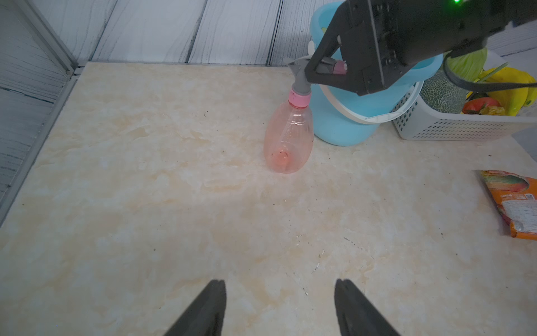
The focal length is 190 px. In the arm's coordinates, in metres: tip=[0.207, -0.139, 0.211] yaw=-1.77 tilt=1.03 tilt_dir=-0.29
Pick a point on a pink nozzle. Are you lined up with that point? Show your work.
Pink nozzle: pixel (299, 100)
Spot straight below the gripper: (253, 295)
Offset right in the picture ≈ 0.040 m
Offset up in the picture ≈ 0.198 m
Picture right, in the arm's axes = (cos(yaw), sin(yaw)) = (cos(-1.77), sin(-1.77)) = (-0.198, -0.980)
Picture up, in the arm's axes = (-sin(yaw), cos(yaw)) = (0.980, -0.198)
Move = offset right × picture right + offset up × picture up = 0.040 × (-0.198, -0.980) + 0.198 × (0.980, -0.198) = (0.186, -0.078) m
Goal = tip + move = (0.207, -0.139) + (0.186, -0.078) = (0.393, -0.217) m
Length of the move = √(0.186² + (-0.078)²) = 0.202 m
Lined up (within 0.02 m)? 0.202 ≥ 0.02, so no
